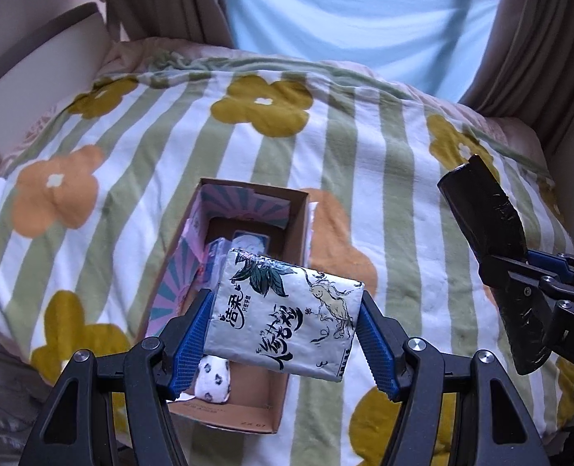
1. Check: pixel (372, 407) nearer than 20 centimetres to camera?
nope
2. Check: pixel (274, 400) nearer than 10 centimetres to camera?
nope
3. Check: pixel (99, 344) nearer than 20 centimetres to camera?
nope
